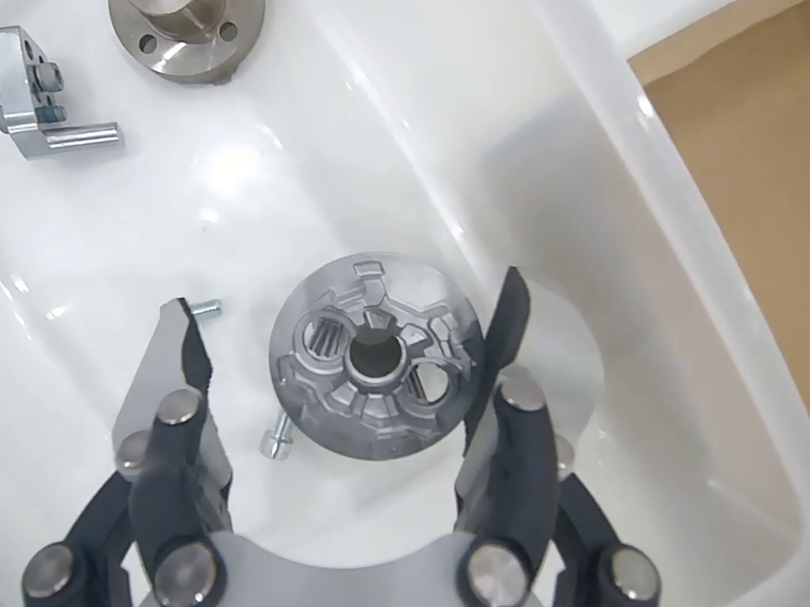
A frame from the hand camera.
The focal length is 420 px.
How much jaw opening does the round grey cast disc require? I need it in cm.
About 5.6 cm
Of the two, the flanged hub and the round grey cast disc, which is closest to the camera?
The round grey cast disc
I want to know how far the pin is from the camera. I need it in cm.
About 15.1 cm
